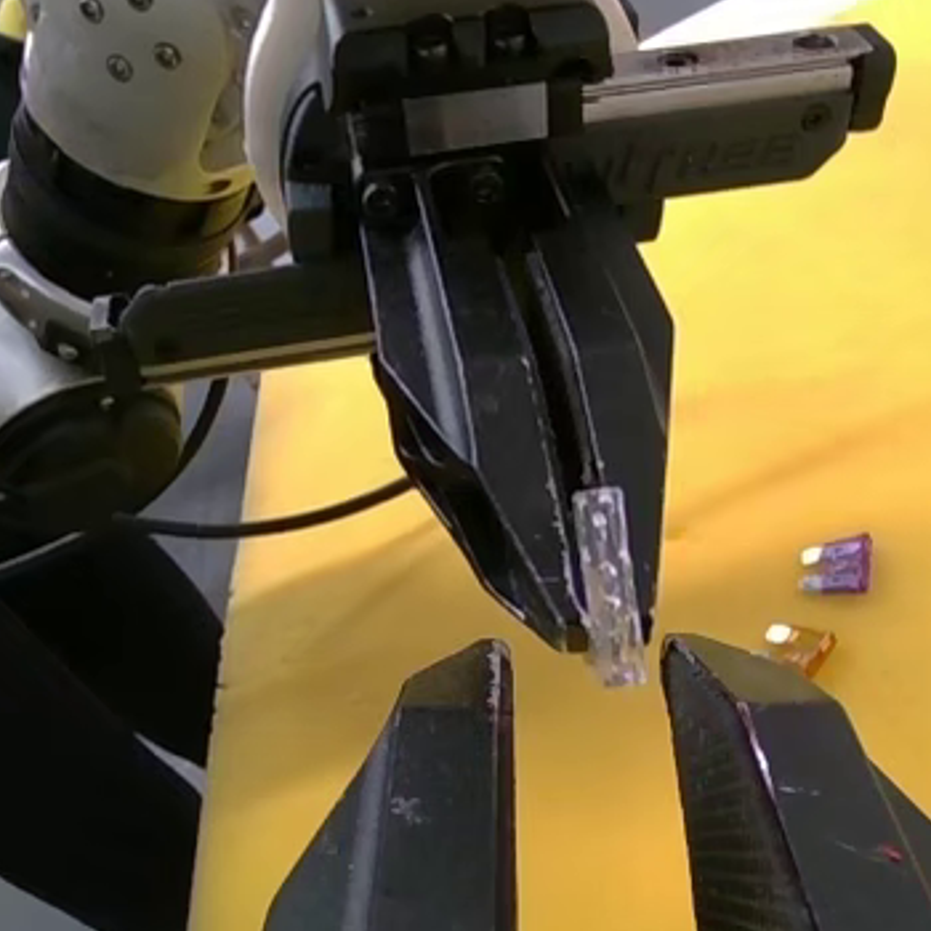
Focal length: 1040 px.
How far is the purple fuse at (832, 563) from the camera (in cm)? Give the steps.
Physical span ≈ 1.8 cm
Edges: (801, 563), (871, 563)
Apparent span = 871 − 801 = 70 px
Distance = focal length × physical span / apparent span = 1040 × 1.8 / 70 = 26.7 cm
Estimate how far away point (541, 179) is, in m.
0.143
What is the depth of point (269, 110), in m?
0.159
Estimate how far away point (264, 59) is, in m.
0.163
